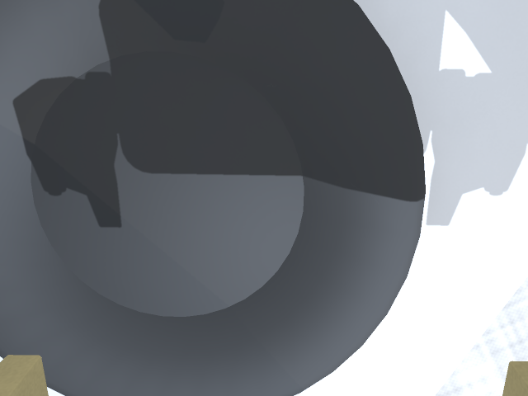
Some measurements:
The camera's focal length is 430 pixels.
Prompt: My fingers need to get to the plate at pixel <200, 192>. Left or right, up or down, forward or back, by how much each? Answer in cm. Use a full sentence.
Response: Head 2.5 centimeters to the left, 2.8 centimeters up and 6.2 centimeters forward.

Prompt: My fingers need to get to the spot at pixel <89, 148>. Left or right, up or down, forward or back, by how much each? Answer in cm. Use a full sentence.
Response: Head 6.3 centimeters to the left, 4.3 centimeters up and 6.3 centimeters forward.

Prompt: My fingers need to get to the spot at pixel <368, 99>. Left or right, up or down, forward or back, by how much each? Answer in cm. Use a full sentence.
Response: Head 2.8 centimeters to the right, 6.1 centimeters up and 5.1 centimeters forward.

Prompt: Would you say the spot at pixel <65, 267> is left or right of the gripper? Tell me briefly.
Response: Looks like left.

